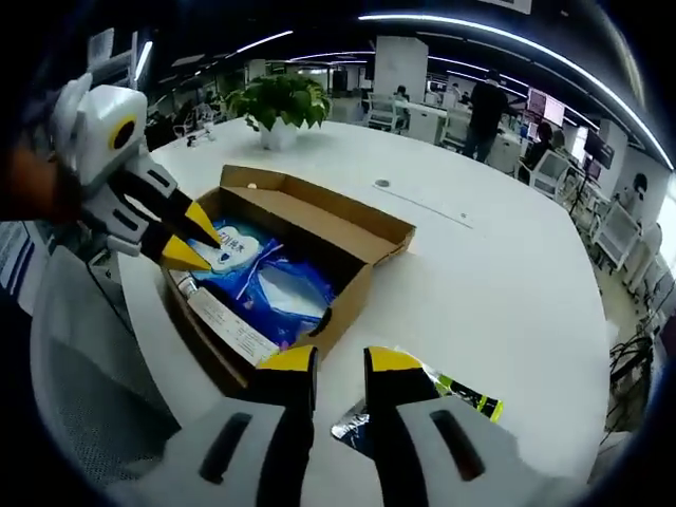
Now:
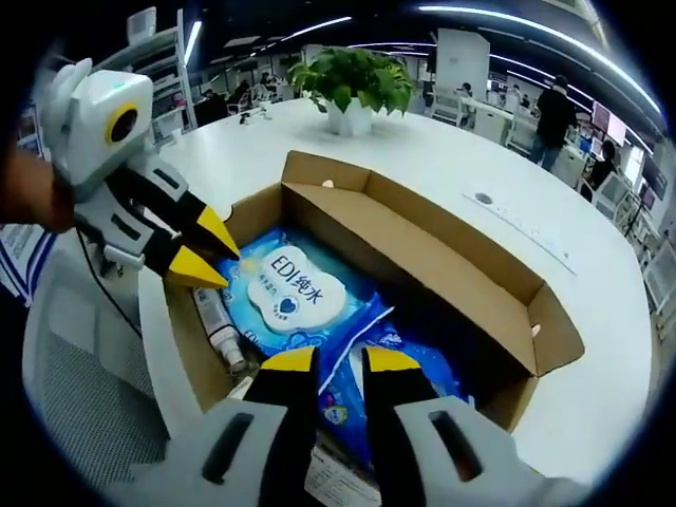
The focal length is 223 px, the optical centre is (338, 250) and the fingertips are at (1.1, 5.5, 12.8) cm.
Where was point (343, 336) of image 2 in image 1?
[252, 263]
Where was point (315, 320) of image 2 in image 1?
[240, 260]
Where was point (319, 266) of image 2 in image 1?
[244, 234]
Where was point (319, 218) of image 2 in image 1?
[247, 207]
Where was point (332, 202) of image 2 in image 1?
[256, 197]
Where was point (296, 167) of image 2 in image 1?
[229, 176]
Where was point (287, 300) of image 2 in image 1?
[225, 254]
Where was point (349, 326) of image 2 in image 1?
[256, 258]
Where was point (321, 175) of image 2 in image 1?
[247, 180]
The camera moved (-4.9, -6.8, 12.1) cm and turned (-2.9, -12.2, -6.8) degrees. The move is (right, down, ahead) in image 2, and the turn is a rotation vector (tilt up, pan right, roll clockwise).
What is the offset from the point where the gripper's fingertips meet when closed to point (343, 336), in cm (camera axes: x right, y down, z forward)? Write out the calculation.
Same point in image 1: (252, 263)
Lens distortion: small
With the camera's turn undone = (252, 263) rotated by (2.9, 12.2, 6.8) degrees = (303, 244)
Parallax in y = 244 - 336 = -92 px
Pixels from centre = 244 - 250 = -6 px
Depth = (focal length · move down - pixels from centre · move ahead) / parallax = (223 · (-6.8) - (-6) · 12.1) / (-92) = (-1516.4 - (-72.6)) / (-92) = -1443.8 / (-92) = 15.7 cm
Right of the camera ≈ 0.4 cm
Down from the camera ≈ 6.5 cm
From the fingertips = (right, down, depth) - fingertips = (0.4, 6.5, 15.7) - (1.1, 5.5, 12.8) = (-0.7, 1.0, 2.9) cm
Between the fingers? no
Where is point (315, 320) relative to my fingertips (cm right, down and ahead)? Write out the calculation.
Same point in image 1: (240, 260)
Lens distortion: small
With the camera's turn undone = (240, 260) rotated by (2.9, 12.2, 6.8) degrees = (293, 240)
Parallax in y = 240 - 320 = -80 px
Pixels from centre = 240 - 250 = -10 px
Depth = (focal length · move down - pixels from centre · move ahead) / parallax = (223 · (-6.8) - (-10) · 12.1) / (-80) = (-1516.4 - (-121)) / (-80) = -1395.4 / (-80) = 17.4 cm
Right of the camera ≈ -1.9 cm
Down from the camera ≈ 5.8 cm
From the fingertips = (right, down, depth) - fingertips = (-1.9, 5.8, 17.4) - (1.1, 5.5, 12.8) = (-3.0, 0.3, 4.6) cm
Between the fingers? no
